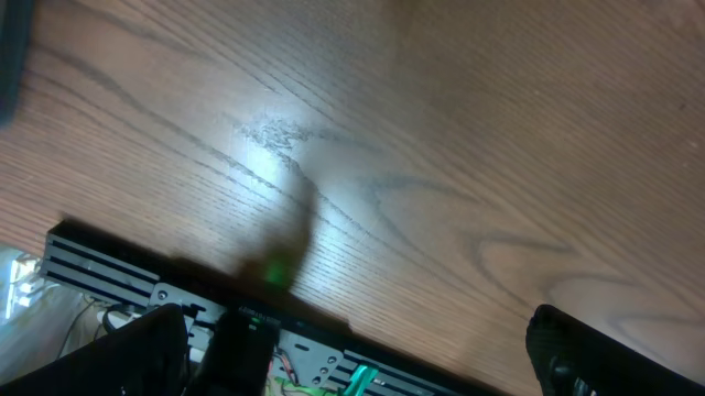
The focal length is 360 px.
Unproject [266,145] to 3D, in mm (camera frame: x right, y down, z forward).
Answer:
(-74, -45, 300)

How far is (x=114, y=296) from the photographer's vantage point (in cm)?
35.0

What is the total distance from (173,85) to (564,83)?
30.5cm

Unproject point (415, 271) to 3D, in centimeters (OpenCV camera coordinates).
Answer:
(6.1, 7.3, 35.9)

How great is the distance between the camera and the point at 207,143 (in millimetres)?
299

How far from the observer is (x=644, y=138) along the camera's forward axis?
0.295 m

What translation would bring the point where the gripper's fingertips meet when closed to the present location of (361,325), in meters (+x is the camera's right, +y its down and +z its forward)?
(0.009, 0.106, 0.299)

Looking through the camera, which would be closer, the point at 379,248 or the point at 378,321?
the point at 379,248

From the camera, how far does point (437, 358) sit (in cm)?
41.7

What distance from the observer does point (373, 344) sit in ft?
1.337

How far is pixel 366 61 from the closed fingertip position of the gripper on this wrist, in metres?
0.222

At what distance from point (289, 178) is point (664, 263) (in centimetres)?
37.8

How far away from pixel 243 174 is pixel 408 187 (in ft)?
0.473

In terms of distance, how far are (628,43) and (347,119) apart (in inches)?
8.54

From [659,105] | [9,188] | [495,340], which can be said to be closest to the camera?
[659,105]

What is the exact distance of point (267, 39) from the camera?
0.862 feet

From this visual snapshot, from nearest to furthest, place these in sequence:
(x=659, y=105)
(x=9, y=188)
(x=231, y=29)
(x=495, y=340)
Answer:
(x=231, y=29) → (x=659, y=105) → (x=9, y=188) → (x=495, y=340)

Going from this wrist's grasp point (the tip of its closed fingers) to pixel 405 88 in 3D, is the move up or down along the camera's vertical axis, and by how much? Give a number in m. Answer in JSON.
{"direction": "up", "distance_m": 0.120}

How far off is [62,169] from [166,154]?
0.320 ft

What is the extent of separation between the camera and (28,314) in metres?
0.387

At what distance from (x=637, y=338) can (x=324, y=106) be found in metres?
0.430

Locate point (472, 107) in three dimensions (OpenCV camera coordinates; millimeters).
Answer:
(94, -73, 285)

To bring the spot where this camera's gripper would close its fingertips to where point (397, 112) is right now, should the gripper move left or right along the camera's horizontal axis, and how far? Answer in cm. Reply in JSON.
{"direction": "right", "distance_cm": 3.5}

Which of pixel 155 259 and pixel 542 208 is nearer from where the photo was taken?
pixel 542 208

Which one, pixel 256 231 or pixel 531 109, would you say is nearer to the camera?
pixel 531 109

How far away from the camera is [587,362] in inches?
2.80

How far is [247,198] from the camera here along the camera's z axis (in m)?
0.322
